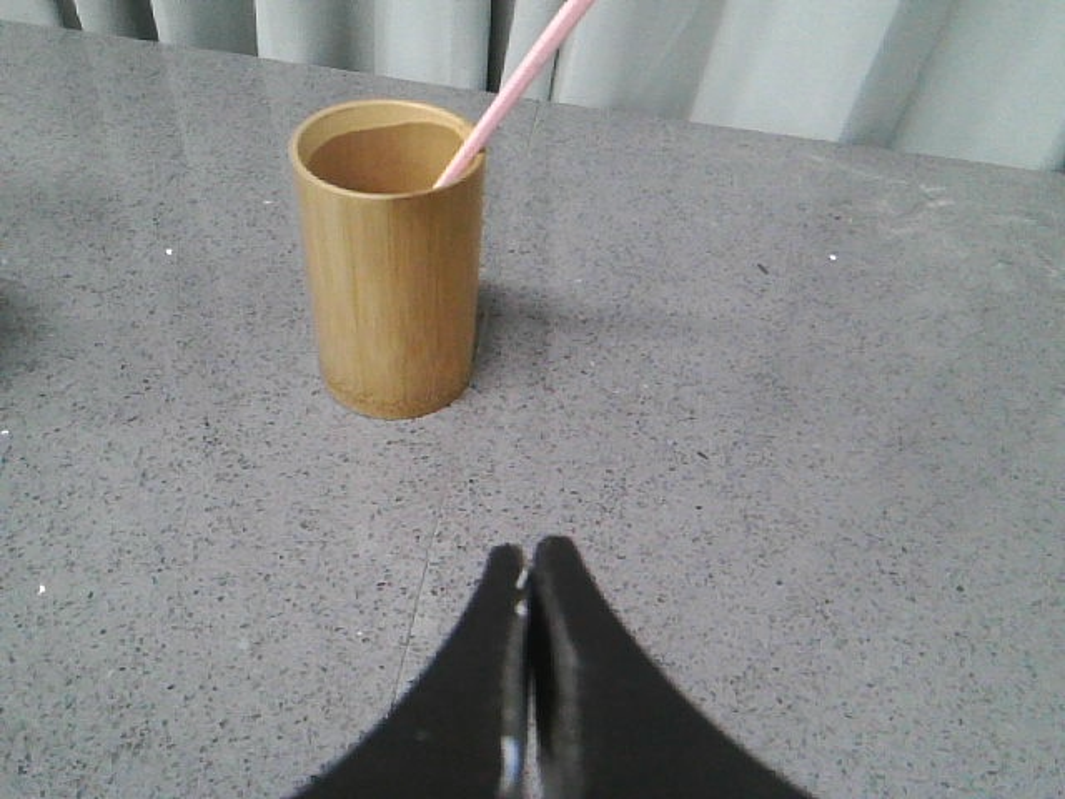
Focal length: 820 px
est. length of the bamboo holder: 15 cm
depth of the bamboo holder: 33 cm
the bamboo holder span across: 8 cm
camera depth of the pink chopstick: 31 cm
